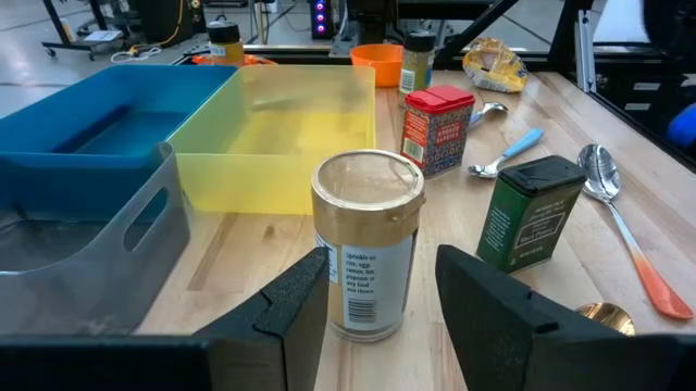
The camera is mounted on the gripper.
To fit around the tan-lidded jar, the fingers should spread 0.05 meters.
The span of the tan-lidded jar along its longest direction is 0.12 meters.
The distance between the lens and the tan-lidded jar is 0.17 meters.
